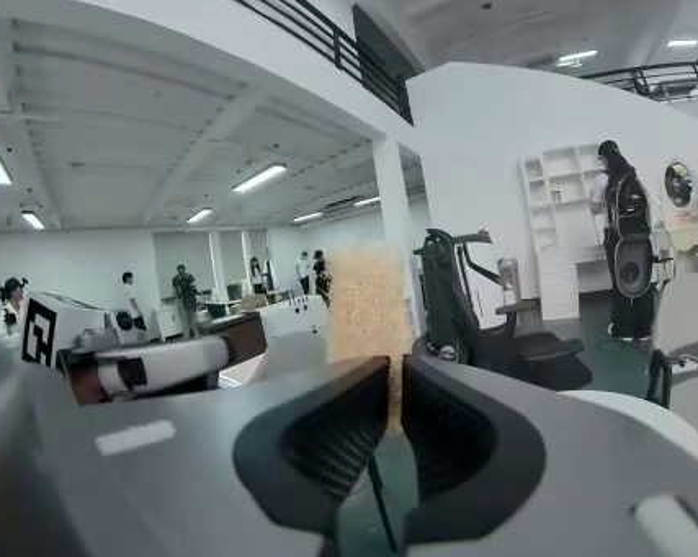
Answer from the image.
(1) Can you see whether the point at column 445, row 43 or the point at column 597, row 97 is farther from the camera? Reply in plain English.
Solution: Farther: the point at column 445, row 43
(2) I want the one farther from the camera, the point at column 219, row 123 or the point at column 463, row 49. Reply in plain English.
Solution: I think the point at column 463, row 49.
(3) How far into the scene is the point at column 563, row 289, counting from the camera? Reply in plain English.
Solution: Somewhere near 6.3 ft.
(4) depth from camera for the point at column 590, row 40
Reply in plain English.
Solution: The camera is 6.6 ft from the point at column 590, row 40.
(5) Report the depth value at the point at column 550, row 226. Reply in plain English.
Solution: Looks like 6.9 ft.
